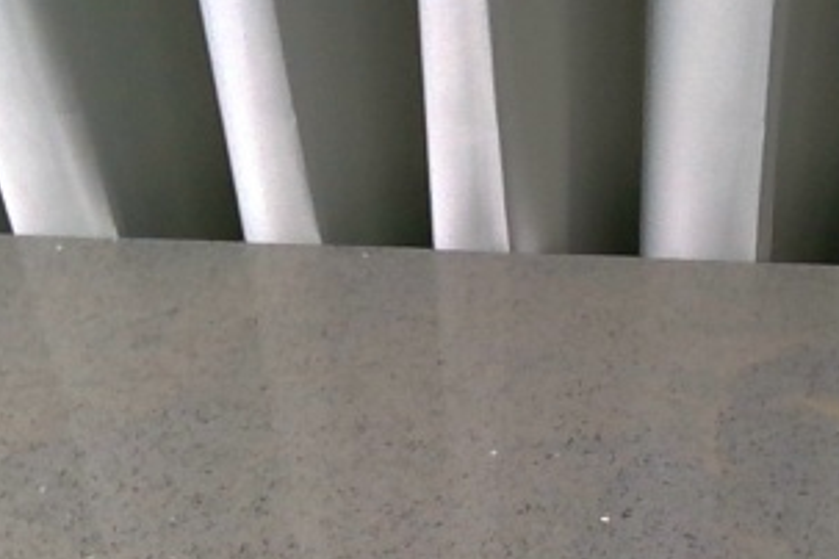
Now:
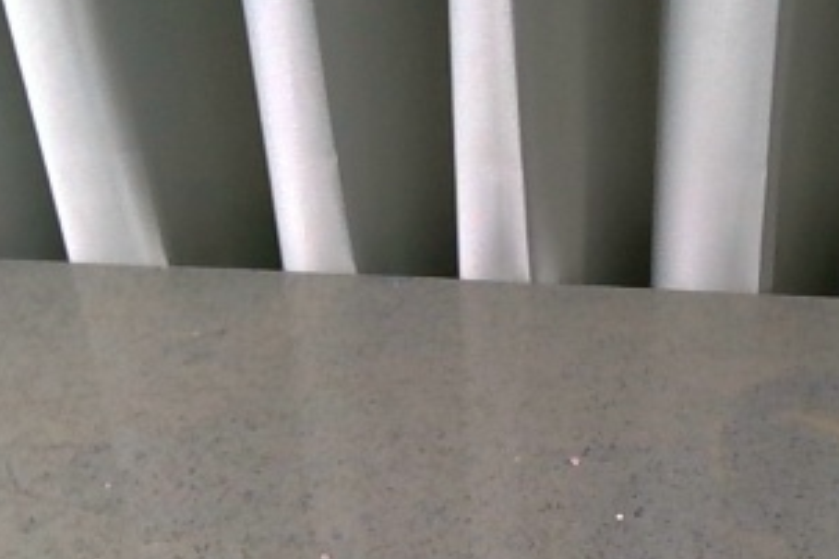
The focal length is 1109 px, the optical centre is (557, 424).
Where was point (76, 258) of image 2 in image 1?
[18, 230]
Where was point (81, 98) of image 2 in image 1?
[14, 55]
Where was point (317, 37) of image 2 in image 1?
out of view
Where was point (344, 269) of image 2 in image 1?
[308, 239]
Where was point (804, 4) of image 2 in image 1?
out of view
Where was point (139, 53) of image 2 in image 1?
[76, 5]
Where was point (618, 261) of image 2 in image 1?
[605, 220]
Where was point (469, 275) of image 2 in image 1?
[443, 244]
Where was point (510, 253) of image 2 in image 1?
[487, 218]
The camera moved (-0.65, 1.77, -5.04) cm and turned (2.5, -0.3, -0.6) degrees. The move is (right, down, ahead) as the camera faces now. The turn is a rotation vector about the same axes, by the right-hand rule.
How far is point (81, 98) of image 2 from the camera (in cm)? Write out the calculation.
Same point in image 1: (14, 55)
Lens distortion: small
Corrected for the turn = (14, 55) rotated by (-2.5, 0.3, 0.6) degrees = (32, 103)
Disparity in x = 32 - 81 = -49 px
Pixels from centre = 32 - 557 = -525 px
Depth = (focal length × move right - pixels from centre × move ahead) / disparity = (1109 × (-0.65) - (-525) × (-5.04)) / (-49) = (-720.85 - 2646) / (-49) = -3366.85 / (-49) = 68.7 cm
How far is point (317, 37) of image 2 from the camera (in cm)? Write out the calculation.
Same point in image 1: out of view, so can't triangulate
Depth ≈ 64.4 cm
